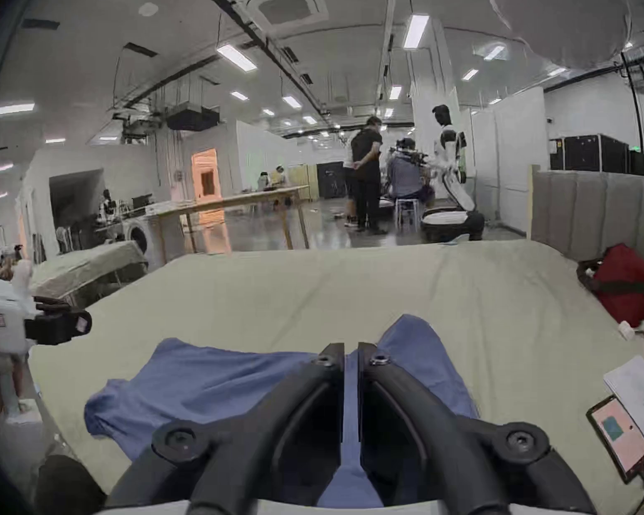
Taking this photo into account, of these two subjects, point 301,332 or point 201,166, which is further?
point 201,166

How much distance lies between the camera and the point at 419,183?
2.77 meters

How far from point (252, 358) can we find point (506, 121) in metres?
3.46

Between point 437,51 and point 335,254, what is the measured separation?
21.347 feet

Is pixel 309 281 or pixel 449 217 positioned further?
pixel 449 217

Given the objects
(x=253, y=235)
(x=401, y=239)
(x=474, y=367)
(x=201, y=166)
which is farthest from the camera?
(x=201, y=166)

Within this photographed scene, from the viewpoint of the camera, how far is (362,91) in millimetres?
7252

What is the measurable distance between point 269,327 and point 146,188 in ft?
27.20

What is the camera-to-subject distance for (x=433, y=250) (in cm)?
93.1

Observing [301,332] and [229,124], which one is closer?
[301,332]

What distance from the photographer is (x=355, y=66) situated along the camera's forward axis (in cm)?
619.1

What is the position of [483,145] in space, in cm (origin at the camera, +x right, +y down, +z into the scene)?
(240.7, -169.1, 271.9)

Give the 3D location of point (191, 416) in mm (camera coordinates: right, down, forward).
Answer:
(-221, 259, 295)

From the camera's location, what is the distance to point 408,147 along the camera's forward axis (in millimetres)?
2791

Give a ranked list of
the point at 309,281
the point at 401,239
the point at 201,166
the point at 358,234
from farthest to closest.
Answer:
the point at 201,166 → the point at 358,234 → the point at 401,239 → the point at 309,281

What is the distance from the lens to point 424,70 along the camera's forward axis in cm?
421.9

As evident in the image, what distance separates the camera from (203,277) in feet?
3.16

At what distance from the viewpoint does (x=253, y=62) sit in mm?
3521

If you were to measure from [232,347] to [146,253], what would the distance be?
274.4 centimetres

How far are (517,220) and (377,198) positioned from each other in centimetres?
188.9

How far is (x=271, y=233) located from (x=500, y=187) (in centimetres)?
389.5

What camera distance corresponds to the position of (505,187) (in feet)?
7.81

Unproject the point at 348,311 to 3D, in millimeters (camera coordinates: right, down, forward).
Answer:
(66, 136, 583)
